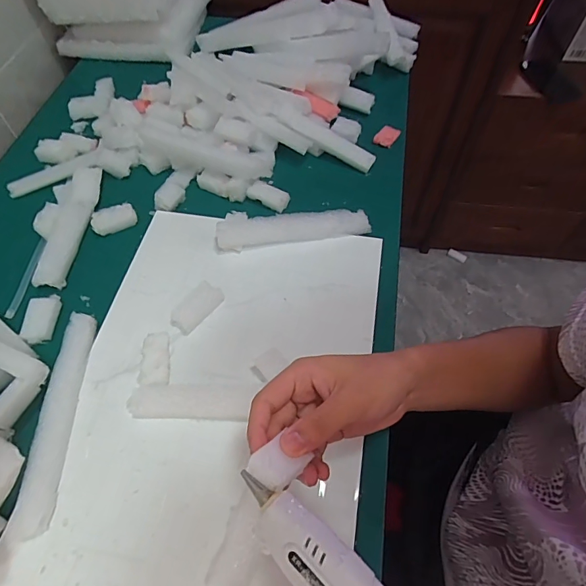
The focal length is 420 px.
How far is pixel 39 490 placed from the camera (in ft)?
1.21

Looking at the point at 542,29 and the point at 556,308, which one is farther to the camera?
the point at 556,308

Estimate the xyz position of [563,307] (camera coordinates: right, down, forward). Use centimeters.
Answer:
(81.5, 4.5, 126.4)

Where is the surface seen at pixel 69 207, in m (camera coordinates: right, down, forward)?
(-0.288, -0.110, 0.541)

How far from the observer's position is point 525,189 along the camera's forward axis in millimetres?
1077

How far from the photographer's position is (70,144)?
24.05 inches

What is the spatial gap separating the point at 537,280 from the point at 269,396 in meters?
1.25

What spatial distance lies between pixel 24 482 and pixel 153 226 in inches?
12.11

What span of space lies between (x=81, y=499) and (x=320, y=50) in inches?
26.04

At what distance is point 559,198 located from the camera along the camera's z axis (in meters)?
1.09

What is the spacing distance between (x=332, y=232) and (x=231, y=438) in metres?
0.27

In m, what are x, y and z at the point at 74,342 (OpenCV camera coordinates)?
(-0.231, 0.053, 0.444)

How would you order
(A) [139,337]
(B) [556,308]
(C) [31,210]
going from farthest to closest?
(B) [556,308] → (C) [31,210] → (A) [139,337]

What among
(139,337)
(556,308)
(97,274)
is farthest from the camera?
(556,308)

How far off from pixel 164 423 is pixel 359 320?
230mm

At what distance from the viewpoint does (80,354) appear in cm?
44.3

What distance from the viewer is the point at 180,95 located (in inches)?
23.30

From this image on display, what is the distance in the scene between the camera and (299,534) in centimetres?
22.4

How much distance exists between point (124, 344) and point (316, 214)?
0.875 feet

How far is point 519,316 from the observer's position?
4.084 ft

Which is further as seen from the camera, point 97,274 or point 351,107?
point 351,107

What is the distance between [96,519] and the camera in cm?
36.8
